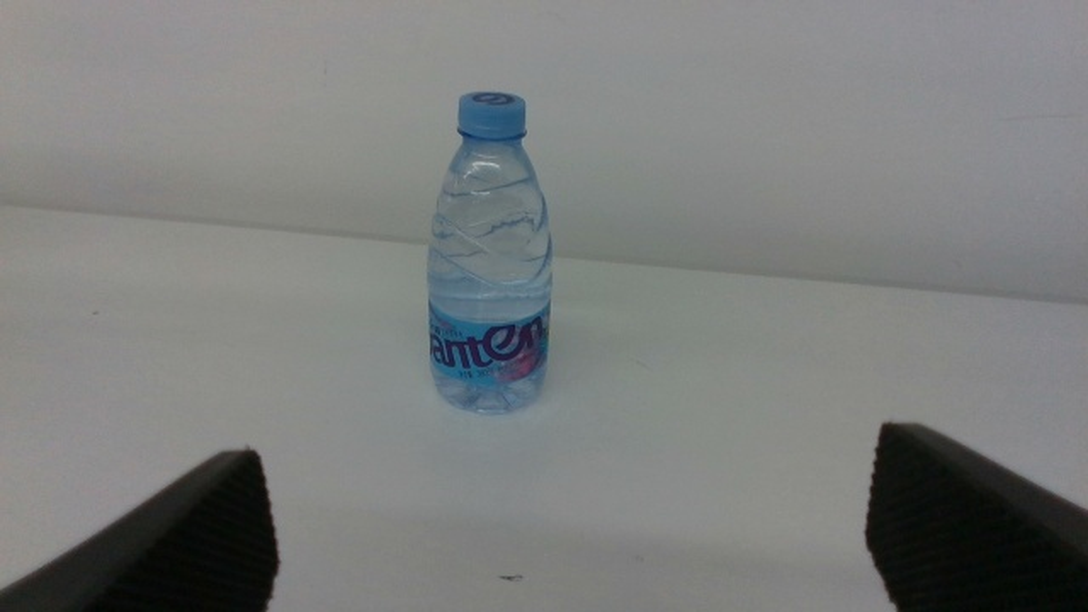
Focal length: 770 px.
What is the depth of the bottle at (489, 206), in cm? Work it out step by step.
Actual size: about 16.3 cm
Edge pixels: (489, 92), (489, 412)
Size in the image = 412 - 92 = 320 px
Depth = focal length * actual size / size in the image = 770 * 16.3 / 320 = 39.2 cm
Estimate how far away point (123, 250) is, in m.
0.56
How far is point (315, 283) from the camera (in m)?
0.53
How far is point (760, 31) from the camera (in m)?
0.55
